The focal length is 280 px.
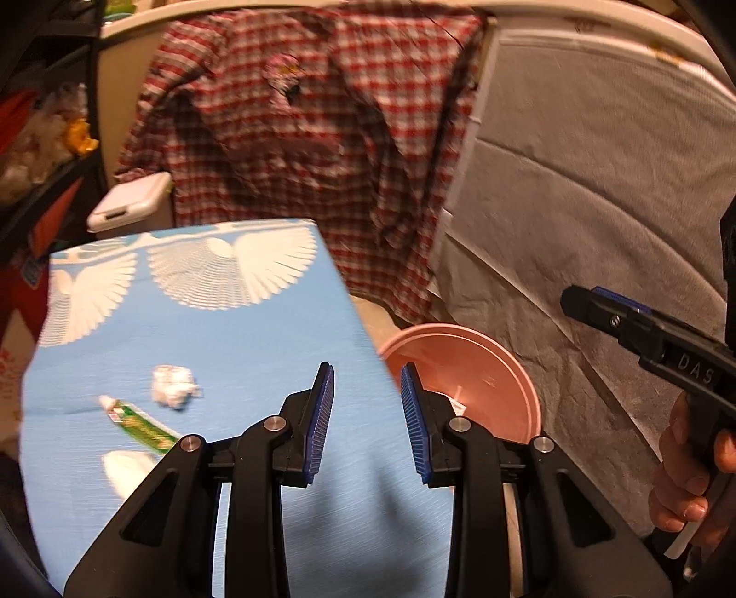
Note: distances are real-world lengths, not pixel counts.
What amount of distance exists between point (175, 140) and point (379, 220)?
1.847 ft

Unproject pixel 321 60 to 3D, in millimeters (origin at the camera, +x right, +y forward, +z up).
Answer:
(-97, 422, 490)

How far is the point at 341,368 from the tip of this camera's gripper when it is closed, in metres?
0.15

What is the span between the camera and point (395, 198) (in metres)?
0.54

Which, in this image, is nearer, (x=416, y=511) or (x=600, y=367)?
(x=416, y=511)

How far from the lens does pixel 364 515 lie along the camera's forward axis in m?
0.17

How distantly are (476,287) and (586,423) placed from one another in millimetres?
295

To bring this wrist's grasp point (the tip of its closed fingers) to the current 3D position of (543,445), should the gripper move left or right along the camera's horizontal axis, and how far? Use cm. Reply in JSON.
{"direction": "right", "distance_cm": 5.1}

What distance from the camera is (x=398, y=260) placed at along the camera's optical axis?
2.275 ft

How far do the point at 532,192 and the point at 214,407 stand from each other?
465 mm

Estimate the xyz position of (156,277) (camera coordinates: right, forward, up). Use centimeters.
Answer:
(-29.8, 31.6, 3.1)

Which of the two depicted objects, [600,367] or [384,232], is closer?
[600,367]

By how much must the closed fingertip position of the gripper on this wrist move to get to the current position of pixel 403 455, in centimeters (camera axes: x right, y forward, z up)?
(2.9, 8.4, -9.8)

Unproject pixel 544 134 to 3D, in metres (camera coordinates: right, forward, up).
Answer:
(0.243, 0.286, 0.228)

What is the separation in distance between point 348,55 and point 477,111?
0.26m

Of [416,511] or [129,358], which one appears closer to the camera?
[416,511]

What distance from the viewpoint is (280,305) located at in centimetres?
32.7

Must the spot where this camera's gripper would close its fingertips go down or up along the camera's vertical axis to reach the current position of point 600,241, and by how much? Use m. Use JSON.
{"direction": "up", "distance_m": 0.105}

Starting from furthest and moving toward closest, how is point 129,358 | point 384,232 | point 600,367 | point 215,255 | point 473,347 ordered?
1. point 384,232
2. point 473,347
3. point 215,255
4. point 600,367
5. point 129,358

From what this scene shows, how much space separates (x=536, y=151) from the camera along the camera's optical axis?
1.009 ft

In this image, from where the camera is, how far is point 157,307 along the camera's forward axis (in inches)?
11.29

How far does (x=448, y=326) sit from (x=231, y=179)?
0.65m

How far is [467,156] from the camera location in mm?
429

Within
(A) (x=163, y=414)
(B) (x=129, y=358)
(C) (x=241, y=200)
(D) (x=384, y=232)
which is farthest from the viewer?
(C) (x=241, y=200)

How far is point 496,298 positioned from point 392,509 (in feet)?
1.18

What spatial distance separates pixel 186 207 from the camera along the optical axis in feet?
2.03

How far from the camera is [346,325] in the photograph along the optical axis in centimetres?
31.5
